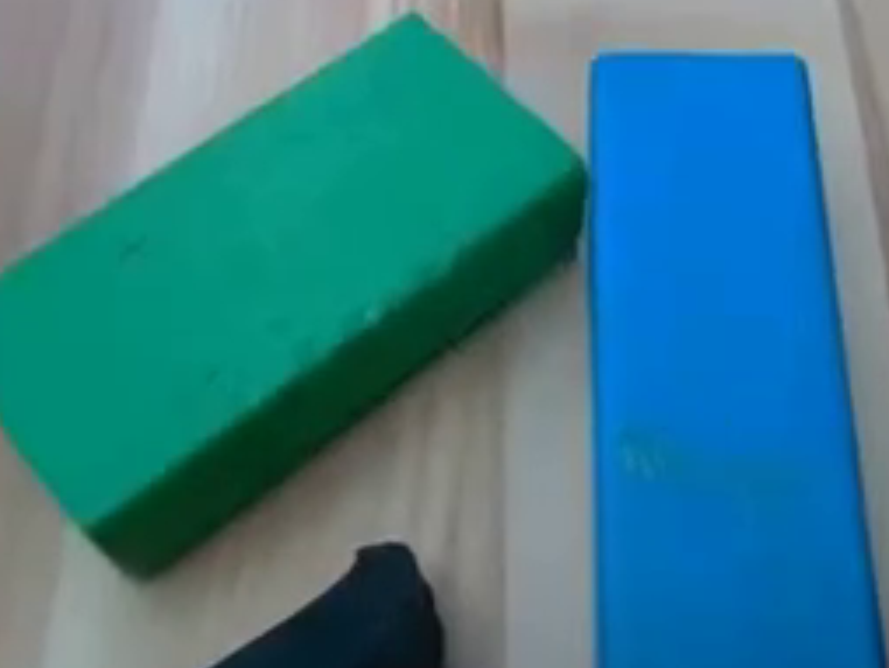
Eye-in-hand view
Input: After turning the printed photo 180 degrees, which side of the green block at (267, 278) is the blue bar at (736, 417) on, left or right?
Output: Left
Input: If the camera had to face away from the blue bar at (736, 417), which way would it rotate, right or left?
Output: Left
